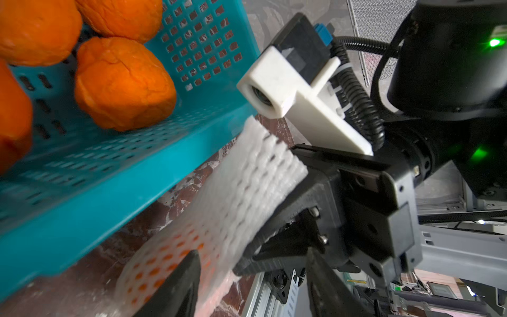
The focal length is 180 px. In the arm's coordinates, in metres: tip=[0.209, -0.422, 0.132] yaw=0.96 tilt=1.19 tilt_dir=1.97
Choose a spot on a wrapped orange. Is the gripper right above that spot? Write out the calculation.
Wrapped orange: at (164, 263)
Where the gripper would land: (231, 257)
Gap right in the image ~ -0.021 m
Gap up in the image ~ -0.004 m
Image right, in the arm's axes = (cos(yaw), sin(yaw)) = (cos(0.96), sin(0.96)) = (0.574, 0.819)
Image up, in the arm's axes = (-sin(yaw), cos(yaw)) = (-0.819, 0.574)
Move = gap right * image right + gap up * image up = -0.021 * (0.574, 0.819) + (-0.004) * (-0.819, 0.574) = (-0.009, -0.019) m
Goal = tip + move = (0.209, -0.422) + (-0.009, -0.019) = (0.200, -0.441) m
Length of the move = sqrt((-0.009)**2 + (-0.019)**2) = 0.021 m
Lined up (within 0.02 m)? 0.021 >= 0.02, so no
